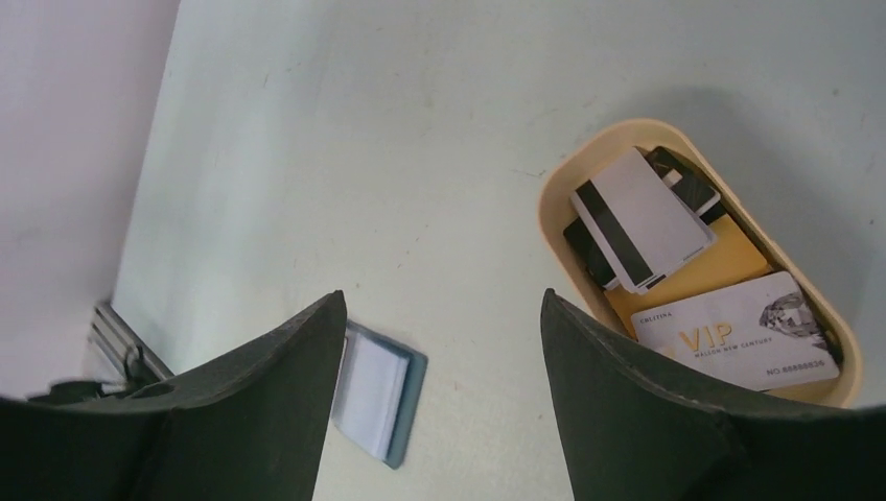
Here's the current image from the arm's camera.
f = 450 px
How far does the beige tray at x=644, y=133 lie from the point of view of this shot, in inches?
about 10.7 in

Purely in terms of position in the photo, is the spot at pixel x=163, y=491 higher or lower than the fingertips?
lower

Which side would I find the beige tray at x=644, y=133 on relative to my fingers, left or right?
right

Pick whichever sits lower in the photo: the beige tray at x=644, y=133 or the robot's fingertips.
the robot's fingertips

